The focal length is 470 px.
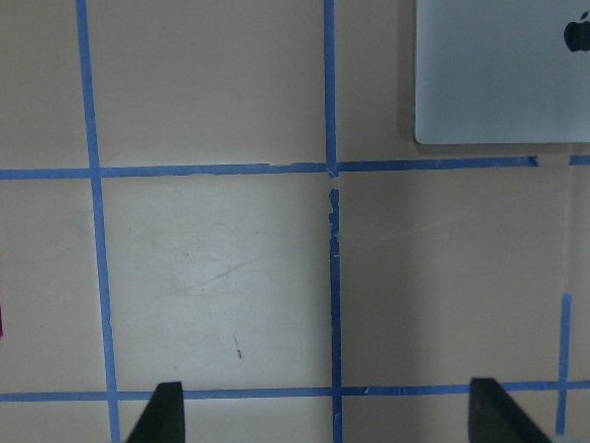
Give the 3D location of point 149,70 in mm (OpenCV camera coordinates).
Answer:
(-144, -150, 460)

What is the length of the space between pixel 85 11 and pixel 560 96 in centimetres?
46.9

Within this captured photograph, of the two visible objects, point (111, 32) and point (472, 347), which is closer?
point (111, 32)

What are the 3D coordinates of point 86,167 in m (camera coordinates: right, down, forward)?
(-0.212, -0.055, 0.472)

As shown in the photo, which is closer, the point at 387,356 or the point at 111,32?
the point at 111,32

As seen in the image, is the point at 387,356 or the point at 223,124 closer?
the point at 223,124

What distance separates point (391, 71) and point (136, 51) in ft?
0.826

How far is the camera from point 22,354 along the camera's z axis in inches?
19.58

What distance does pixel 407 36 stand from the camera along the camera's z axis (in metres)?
0.458

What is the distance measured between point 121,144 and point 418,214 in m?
0.309

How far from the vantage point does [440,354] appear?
0.501m

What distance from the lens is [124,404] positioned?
0.505 m

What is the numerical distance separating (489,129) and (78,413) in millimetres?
524

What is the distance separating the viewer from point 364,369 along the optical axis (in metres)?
0.502

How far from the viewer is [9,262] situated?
484 millimetres

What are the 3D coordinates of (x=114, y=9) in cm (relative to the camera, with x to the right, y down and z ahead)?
(-17.6, -20.7, 45.2)

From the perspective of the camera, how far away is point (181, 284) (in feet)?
1.603

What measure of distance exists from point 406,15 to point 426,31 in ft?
0.082

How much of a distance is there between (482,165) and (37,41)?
0.459 metres

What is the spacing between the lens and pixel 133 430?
0.116 metres

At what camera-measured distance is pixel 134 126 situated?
46.7 centimetres
